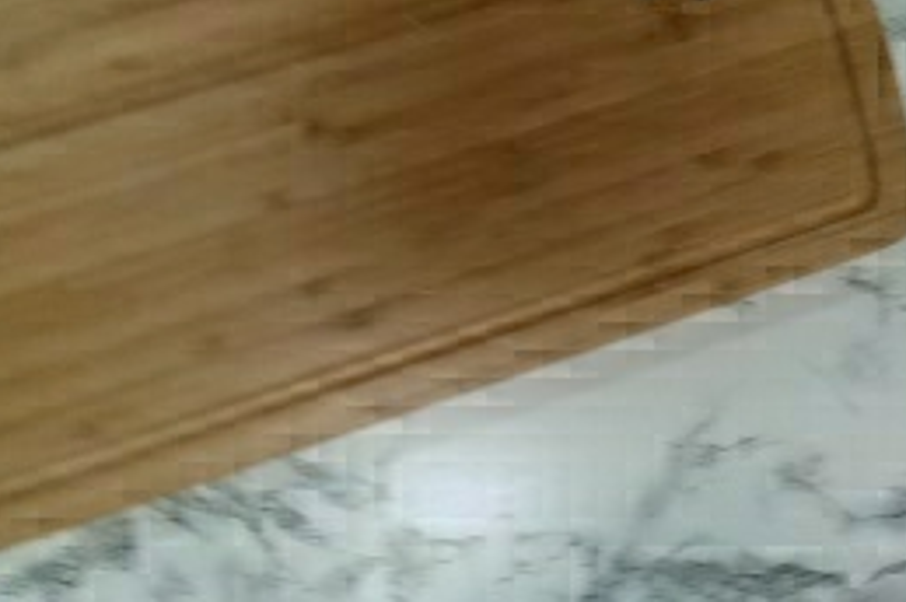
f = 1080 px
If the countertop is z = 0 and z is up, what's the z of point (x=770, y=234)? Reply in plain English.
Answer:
Point (x=770, y=234) is 0.017 m above the countertop.
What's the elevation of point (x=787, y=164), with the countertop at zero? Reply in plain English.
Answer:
Point (x=787, y=164) is 0.019 m above the countertop.
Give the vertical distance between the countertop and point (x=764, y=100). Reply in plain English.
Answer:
Measured up from the countertop, point (x=764, y=100) is at 0.020 m.
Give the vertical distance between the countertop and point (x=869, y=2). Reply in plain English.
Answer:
Point (x=869, y=2) is 0.019 m above the countertop.
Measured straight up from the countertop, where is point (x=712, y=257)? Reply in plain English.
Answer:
Point (x=712, y=257) is 0.017 m above the countertop.
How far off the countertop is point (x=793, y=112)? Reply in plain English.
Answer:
Point (x=793, y=112) is 0.019 m above the countertop.
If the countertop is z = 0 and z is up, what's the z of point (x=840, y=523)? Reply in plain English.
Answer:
Point (x=840, y=523) is 0.000 m above the countertop.
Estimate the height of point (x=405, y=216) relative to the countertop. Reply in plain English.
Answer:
Measured up from the countertop, point (x=405, y=216) is at 0.017 m.
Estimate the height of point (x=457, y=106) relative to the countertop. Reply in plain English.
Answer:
Measured up from the countertop, point (x=457, y=106) is at 0.018 m.
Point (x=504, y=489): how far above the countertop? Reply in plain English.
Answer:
Relative to the countertop, the height of point (x=504, y=489) is 0.000 m.
